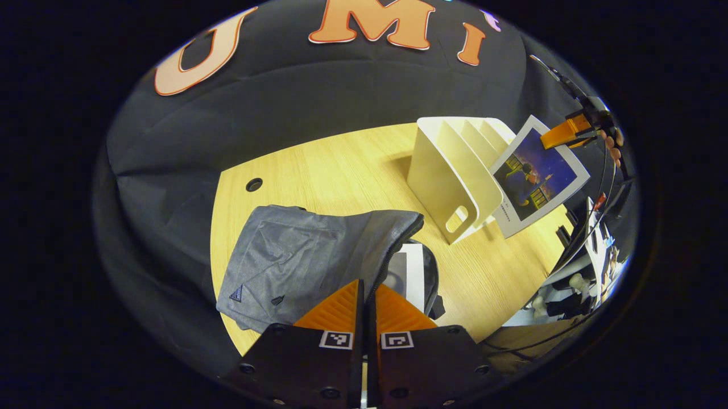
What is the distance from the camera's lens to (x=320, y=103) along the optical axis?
1.394ft

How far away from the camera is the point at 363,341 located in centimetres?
6.7

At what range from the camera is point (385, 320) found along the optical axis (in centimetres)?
8.4

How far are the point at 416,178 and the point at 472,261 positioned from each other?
0.25m

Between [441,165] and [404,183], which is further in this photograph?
[404,183]

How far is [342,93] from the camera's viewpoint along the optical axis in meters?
0.42

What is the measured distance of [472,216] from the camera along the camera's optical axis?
26.8 cm

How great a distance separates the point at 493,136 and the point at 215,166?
0.83 meters

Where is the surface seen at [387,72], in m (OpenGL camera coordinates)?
(0.072, 0.458, -0.394)

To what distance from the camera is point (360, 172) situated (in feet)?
1.56

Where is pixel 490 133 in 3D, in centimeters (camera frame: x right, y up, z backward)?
(35.3, 23.4, -37.0)

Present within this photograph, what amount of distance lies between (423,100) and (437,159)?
1.381 ft

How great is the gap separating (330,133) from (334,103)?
0.395 ft

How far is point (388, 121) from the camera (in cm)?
58.2

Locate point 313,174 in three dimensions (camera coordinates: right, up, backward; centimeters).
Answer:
(-13.1, 10.3, -46.8)

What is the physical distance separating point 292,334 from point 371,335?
1.55 inches

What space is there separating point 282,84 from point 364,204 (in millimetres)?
413

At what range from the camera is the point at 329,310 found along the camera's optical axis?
0.305ft

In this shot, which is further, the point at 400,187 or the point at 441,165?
the point at 400,187

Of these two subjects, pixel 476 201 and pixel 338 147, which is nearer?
pixel 476 201

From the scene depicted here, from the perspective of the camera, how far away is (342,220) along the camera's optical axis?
0.36 m
